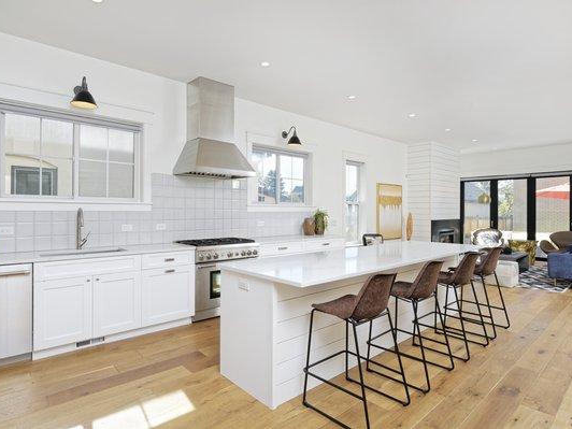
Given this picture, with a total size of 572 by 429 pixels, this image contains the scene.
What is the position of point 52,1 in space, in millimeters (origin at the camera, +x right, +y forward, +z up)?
(-1827, 2667, 1662)

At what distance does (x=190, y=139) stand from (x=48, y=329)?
251cm

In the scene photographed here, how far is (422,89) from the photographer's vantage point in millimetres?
4610

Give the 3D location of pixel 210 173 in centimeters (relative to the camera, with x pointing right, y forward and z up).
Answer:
(-93, 423, 50)

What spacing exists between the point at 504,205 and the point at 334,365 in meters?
8.69

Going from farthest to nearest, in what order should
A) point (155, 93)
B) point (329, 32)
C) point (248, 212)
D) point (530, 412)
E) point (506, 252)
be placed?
point (506, 252)
point (248, 212)
point (155, 93)
point (329, 32)
point (530, 412)

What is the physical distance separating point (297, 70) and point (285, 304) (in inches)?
110

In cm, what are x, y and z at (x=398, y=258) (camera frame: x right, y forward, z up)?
(97, 304, -38)

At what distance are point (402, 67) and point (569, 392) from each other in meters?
3.30

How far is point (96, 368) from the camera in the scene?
2828mm

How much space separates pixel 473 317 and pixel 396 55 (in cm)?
327

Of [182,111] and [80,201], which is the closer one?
[80,201]

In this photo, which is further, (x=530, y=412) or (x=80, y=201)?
(x=80, y=201)

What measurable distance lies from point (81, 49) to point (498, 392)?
4769mm

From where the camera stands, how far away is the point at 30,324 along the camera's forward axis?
9.38 ft

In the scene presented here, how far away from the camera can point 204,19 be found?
293 centimetres

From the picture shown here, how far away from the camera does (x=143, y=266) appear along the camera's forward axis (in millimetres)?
3482

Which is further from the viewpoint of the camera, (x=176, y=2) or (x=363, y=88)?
(x=363, y=88)

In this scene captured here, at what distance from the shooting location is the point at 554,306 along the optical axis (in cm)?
485

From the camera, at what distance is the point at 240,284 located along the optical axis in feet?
8.33

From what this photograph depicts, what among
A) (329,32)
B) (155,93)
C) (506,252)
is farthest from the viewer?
(506,252)

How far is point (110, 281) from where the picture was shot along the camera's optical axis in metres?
3.26

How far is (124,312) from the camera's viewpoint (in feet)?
11.1
